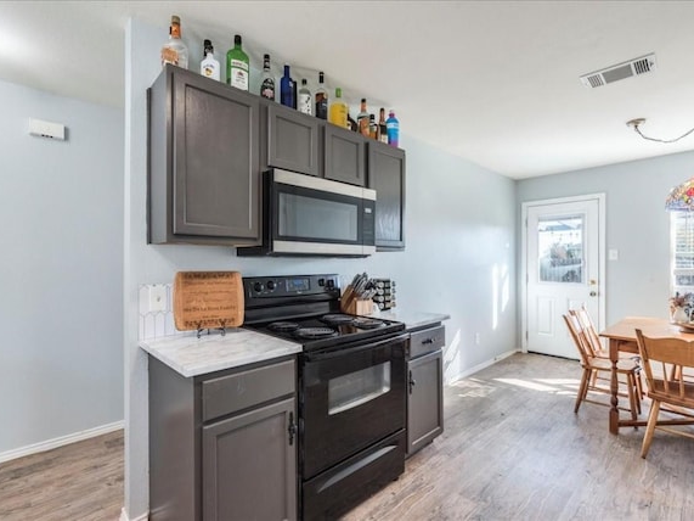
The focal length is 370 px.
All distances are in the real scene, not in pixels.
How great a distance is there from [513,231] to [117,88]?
15.9 ft

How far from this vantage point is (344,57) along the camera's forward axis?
2114mm

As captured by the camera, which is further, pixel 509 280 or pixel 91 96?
pixel 509 280

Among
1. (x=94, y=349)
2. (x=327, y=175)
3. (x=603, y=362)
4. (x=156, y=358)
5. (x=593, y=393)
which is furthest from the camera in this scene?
(x=593, y=393)

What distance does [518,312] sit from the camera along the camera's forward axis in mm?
5251

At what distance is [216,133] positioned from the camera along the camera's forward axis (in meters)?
1.71

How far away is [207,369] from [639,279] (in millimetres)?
4816

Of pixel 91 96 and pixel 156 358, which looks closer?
pixel 156 358

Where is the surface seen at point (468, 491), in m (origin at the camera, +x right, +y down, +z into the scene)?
(0.68, 1.29, 2.09)

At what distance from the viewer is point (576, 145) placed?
3.77 metres

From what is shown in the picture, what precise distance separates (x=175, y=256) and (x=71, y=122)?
1.56 m

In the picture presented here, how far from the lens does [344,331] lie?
1.92 meters

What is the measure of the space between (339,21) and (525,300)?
14.9 feet

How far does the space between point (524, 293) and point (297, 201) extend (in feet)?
14.0

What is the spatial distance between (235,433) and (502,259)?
171 inches

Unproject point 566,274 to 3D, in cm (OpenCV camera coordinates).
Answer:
(281, 18, 483)

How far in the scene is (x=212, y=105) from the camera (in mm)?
1690

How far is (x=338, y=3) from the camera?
1659 mm

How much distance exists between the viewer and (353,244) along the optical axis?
7.63ft

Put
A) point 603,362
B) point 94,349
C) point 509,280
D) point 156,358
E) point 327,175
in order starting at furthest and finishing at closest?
1. point 509,280
2. point 603,362
3. point 94,349
4. point 327,175
5. point 156,358

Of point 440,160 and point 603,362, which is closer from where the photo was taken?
point 603,362

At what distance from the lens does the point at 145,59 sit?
177 centimetres

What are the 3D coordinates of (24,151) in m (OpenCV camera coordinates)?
(-2.11, -0.71, 2.33)
